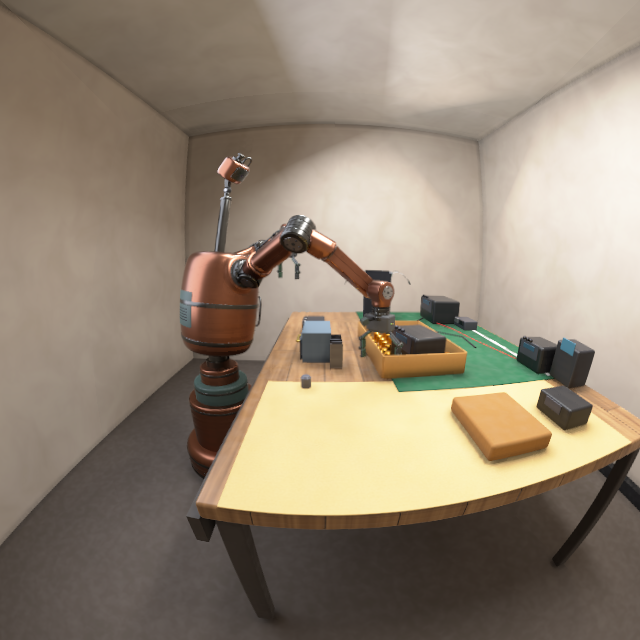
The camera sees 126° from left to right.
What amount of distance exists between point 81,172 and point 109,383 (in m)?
1.505

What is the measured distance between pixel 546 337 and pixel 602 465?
1847 mm

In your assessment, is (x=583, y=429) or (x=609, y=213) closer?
(x=583, y=429)

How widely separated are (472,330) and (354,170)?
2094mm

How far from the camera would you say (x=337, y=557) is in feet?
3.075

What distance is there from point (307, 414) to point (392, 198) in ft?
8.894

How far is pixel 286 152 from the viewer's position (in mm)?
2756

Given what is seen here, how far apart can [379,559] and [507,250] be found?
9.233 ft

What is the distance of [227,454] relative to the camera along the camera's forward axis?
610 millimetres

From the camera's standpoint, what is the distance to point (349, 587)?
78.3 centimetres

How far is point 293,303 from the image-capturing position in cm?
312.5

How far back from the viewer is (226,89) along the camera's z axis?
1825mm

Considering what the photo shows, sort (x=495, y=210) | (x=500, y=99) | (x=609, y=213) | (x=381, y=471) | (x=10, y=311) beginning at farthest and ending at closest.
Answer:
(x=495, y=210)
(x=500, y=99)
(x=609, y=213)
(x=10, y=311)
(x=381, y=471)

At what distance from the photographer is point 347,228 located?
293.9 cm

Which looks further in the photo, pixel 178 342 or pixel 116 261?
pixel 178 342

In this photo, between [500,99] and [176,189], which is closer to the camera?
[500,99]

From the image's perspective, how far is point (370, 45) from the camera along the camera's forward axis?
1299mm

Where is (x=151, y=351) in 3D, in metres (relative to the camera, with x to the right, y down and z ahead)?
(-1.551, 0.290, 2.356)

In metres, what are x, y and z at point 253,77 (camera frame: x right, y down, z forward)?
(-0.526, -1.920, 1.694)

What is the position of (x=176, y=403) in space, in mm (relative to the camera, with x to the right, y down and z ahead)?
(-1224, 712, 2202)

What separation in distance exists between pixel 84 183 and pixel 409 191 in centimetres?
298.4

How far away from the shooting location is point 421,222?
290.6 centimetres

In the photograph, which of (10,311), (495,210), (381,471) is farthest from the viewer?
(495,210)
